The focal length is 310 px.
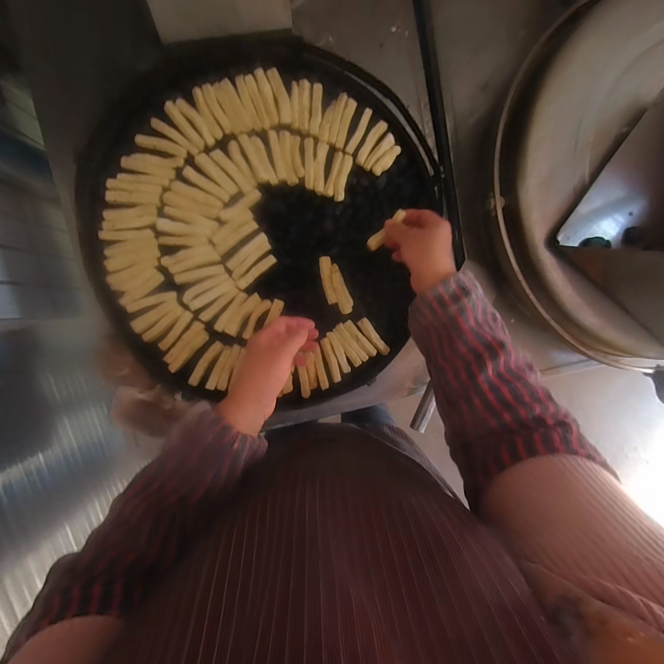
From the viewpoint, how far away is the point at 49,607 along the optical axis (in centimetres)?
24.3

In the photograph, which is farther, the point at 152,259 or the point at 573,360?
the point at 573,360

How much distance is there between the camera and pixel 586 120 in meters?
0.44

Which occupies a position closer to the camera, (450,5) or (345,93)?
(345,93)

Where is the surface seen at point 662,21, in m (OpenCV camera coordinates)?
(0.461, -0.434, 0.431)

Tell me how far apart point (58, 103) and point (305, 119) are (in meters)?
0.39

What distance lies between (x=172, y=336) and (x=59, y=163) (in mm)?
345

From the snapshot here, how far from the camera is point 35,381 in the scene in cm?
67.5

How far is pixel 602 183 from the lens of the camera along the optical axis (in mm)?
445

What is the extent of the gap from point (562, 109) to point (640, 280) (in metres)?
0.27

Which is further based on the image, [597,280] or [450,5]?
[450,5]

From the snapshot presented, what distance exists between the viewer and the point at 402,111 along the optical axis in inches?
19.41

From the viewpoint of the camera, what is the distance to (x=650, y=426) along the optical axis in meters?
1.40

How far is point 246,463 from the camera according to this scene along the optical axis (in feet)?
1.03

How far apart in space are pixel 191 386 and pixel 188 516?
25.3cm

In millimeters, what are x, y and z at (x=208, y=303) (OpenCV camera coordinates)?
(-194, -44, 485)

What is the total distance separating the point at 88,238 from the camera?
0.47 m

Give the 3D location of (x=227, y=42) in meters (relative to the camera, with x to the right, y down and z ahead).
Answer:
(-0.155, -0.429, 0.456)

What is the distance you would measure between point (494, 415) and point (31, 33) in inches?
33.11

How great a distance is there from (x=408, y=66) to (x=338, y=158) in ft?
0.80

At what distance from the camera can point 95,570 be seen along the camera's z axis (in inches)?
10.20
